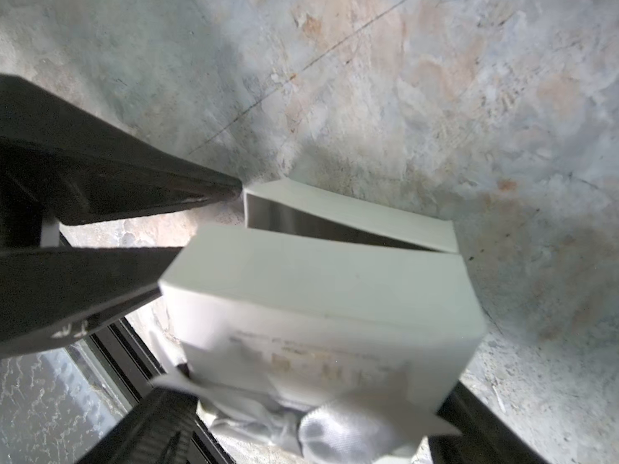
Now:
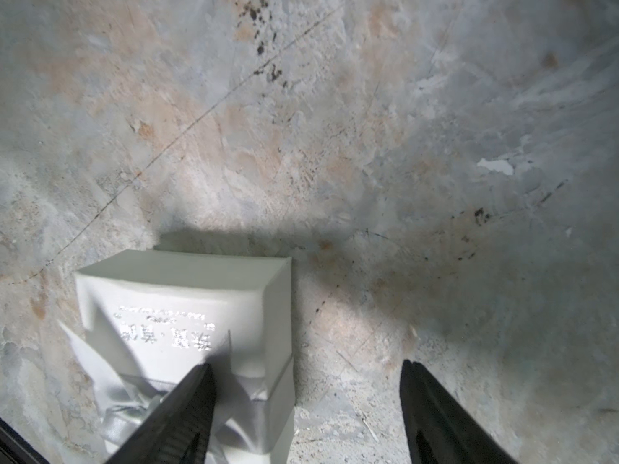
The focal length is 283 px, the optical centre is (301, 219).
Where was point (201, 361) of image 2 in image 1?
moved
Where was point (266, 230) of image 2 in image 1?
[432, 158]
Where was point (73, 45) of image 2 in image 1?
out of view
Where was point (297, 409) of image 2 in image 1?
hidden
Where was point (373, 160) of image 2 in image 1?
[612, 85]
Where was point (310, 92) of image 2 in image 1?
out of view
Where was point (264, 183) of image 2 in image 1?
[445, 101]
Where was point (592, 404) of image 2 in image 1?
out of view
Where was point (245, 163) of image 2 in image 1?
[426, 74]
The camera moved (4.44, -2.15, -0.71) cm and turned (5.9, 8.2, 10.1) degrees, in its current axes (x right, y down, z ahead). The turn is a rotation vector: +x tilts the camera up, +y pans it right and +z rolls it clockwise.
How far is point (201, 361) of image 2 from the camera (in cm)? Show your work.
Match in image 1: it moved, so can't triangulate
Depth ≈ 9.4 cm
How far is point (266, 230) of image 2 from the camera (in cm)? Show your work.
Match in image 1: (432, 158)
Lens distortion: small
Corrected for the turn = (432, 158) rotated by (-5.9, -8.2, -10.1) degrees = (375, 173)
Shift in x = 375 - 266 = 109 px
Pixels from centre = 375 - 301 = 74 px
Depth = (focal length × move right - pixels from centre × move ahead) / shift = (283 × 4.44 - 74 × (-0.71)) / 109 = (1256.52 - (-52.54)) / 109 = 1309.06 / 109 = 12.0 cm
